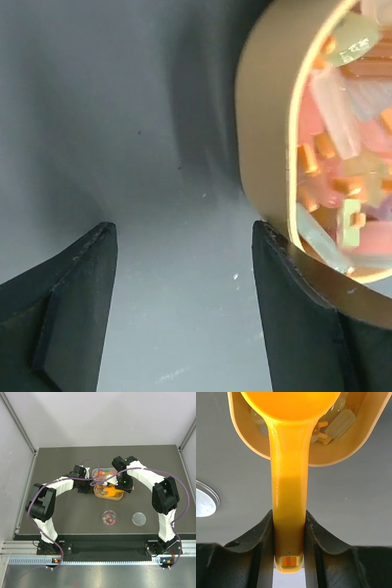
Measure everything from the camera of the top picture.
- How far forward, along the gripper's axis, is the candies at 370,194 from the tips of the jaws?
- 0.8 cm.
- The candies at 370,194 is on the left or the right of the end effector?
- Right.
